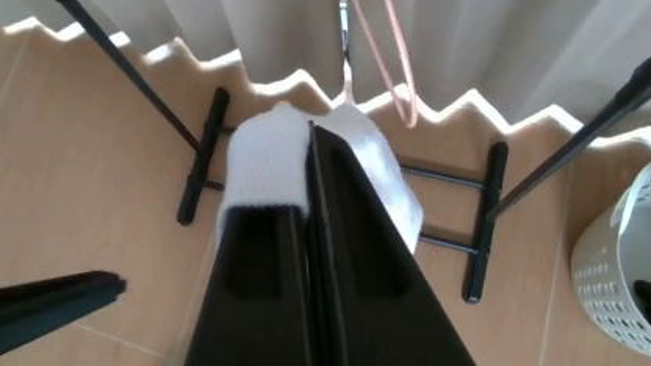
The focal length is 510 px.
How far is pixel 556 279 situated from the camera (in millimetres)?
1282

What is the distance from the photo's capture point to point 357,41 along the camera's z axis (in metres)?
1.100

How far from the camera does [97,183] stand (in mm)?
1428

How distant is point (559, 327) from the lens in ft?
4.109

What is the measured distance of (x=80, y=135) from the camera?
1477 mm

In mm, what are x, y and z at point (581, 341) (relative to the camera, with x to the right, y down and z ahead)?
(569, 356, 1242)

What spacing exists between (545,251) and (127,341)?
1066 millimetres

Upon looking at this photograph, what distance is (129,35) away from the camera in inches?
55.08

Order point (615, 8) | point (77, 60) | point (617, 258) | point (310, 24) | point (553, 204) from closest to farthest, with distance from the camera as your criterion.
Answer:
point (615, 8) < point (617, 258) < point (310, 24) < point (553, 204) < point (77, 60)

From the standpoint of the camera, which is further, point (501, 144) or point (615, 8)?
point (501, 144)

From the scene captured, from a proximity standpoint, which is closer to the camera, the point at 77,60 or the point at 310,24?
the point at 310,24

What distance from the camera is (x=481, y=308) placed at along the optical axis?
1.273 meters

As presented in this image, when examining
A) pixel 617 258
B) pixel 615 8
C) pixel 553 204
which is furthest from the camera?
pixel 553 204

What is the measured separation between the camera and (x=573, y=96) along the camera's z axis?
123.0 centimetres

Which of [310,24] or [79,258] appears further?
[79,258]

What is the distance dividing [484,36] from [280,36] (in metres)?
0.462

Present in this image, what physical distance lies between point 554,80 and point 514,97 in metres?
0.150

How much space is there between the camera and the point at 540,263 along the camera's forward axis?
1292 millimetres

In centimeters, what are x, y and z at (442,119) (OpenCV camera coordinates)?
(30.7, -17.0, 141.0)

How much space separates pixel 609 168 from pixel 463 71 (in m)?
0.472

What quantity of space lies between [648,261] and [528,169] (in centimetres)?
32.2

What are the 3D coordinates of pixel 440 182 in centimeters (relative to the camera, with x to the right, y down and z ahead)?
(29.1, -0.3, 136.4)

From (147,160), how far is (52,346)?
0.565 metres
